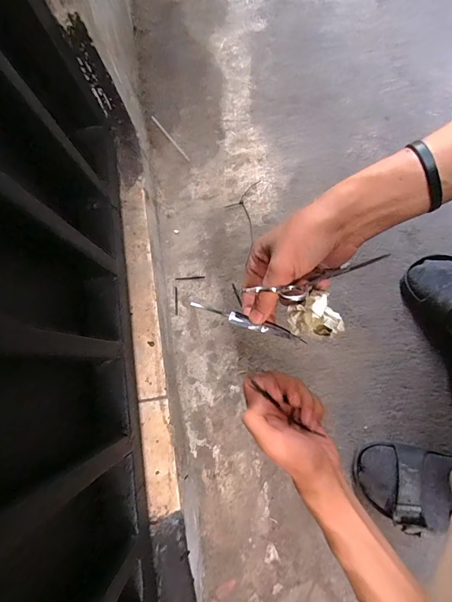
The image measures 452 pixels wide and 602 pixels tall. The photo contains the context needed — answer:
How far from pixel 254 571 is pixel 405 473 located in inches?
9.84

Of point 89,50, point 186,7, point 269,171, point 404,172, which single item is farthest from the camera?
point 186,7

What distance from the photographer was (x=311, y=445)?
0.36 meters

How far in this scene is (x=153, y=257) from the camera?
50.2cm

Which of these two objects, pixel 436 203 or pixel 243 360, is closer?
pixel 436 203

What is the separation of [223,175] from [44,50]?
0.31m

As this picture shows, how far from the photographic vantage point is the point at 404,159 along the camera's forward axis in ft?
0.97

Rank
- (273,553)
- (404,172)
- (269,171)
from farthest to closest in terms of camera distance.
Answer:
(269,171)
(273,553)
(404,172)

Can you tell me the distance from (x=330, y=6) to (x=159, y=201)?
1.672 feet

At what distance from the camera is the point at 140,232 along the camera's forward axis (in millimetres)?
497

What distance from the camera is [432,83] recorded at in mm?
620

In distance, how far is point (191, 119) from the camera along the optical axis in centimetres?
62.5

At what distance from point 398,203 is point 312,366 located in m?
0.30

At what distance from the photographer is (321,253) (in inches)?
12.51

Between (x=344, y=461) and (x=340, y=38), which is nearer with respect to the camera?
(x=344, y=461)

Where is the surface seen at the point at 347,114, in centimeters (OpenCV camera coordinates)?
(21.3, -32.7, 61.5)

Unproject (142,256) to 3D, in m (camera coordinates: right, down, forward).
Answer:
(-0.118, -0.063, 0.494)

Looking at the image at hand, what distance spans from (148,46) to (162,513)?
2.496ft

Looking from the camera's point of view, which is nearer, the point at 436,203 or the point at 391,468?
the point at 436,203

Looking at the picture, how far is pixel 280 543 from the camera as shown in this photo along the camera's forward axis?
20.05 inches

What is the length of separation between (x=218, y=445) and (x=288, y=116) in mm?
557

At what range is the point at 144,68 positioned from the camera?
63.8cm

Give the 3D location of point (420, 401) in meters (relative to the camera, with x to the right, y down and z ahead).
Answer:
(0.294, 0.152, 0.530)
